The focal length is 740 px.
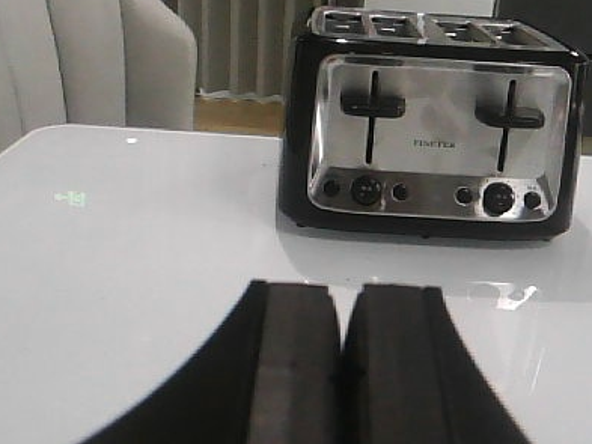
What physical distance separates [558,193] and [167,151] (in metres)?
0.44

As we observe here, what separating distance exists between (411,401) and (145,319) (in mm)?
444

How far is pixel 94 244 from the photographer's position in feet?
2.04

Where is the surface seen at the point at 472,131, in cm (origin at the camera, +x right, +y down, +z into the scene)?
(14.9, -7.6, 61.3)

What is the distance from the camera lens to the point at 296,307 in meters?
0.11

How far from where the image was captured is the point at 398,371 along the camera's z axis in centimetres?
9.2

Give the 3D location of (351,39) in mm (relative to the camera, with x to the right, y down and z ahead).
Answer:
(46, -150, 597)

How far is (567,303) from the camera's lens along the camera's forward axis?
1.827 ft

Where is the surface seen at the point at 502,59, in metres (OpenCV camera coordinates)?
(0.170, -0.134, 0.592)

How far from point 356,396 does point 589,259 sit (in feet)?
1.95

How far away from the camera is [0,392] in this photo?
0.43 m

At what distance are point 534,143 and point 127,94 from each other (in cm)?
114.8

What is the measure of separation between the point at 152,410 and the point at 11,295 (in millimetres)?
489

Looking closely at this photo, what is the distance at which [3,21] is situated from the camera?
1.41 m

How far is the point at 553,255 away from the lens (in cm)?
63.8

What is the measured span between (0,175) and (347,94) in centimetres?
37.3

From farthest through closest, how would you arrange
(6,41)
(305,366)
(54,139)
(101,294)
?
(6,41), (54,139), (101,294), (305,366)

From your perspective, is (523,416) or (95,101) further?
(95,101)

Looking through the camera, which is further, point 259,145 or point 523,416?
point 259,145

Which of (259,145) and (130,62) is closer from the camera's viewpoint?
(259,145)

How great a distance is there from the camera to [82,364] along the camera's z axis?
0.46 metres

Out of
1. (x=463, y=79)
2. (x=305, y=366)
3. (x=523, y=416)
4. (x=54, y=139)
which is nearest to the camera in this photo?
(x=305, y=366)

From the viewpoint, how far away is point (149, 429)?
0.255 feet
